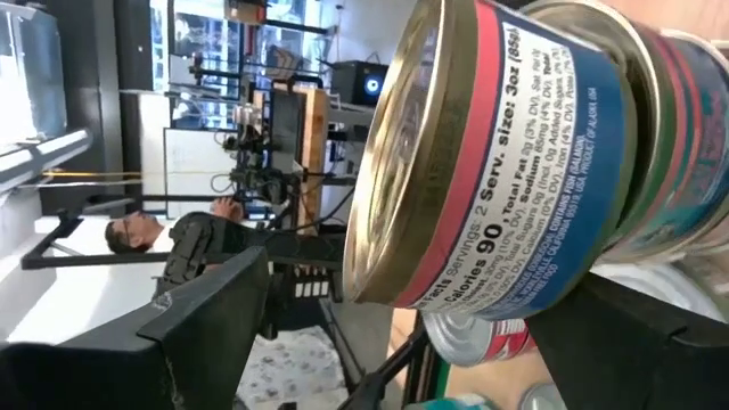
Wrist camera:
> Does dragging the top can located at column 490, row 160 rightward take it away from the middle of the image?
yes
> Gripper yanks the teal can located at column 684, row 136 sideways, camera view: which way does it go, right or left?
left
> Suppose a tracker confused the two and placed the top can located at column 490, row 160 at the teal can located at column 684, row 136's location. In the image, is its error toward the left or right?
right
